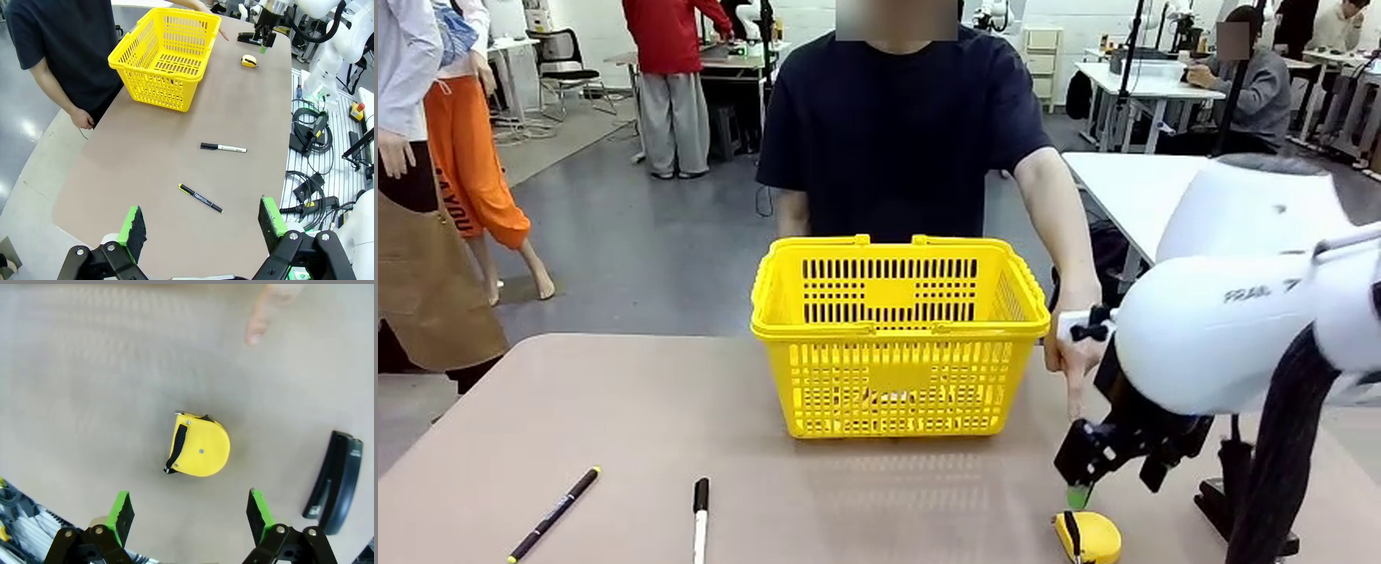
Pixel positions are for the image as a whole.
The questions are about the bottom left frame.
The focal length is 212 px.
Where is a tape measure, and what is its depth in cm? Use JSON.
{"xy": [199, 447], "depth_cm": 19.7}
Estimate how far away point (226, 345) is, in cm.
19.8
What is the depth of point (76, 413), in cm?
22.6
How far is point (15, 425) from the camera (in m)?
0.238
